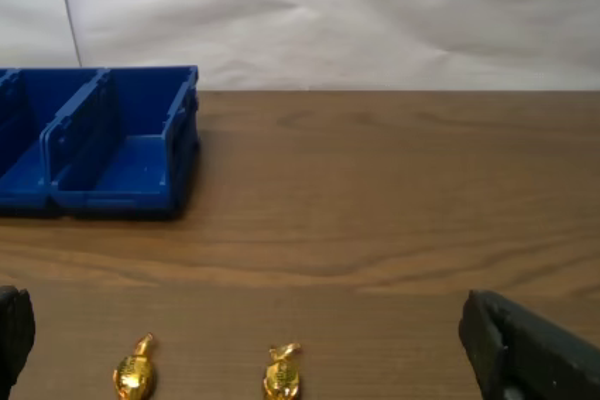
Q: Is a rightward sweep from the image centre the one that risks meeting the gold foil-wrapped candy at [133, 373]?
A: no
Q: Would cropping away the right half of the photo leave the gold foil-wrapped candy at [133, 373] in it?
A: yes
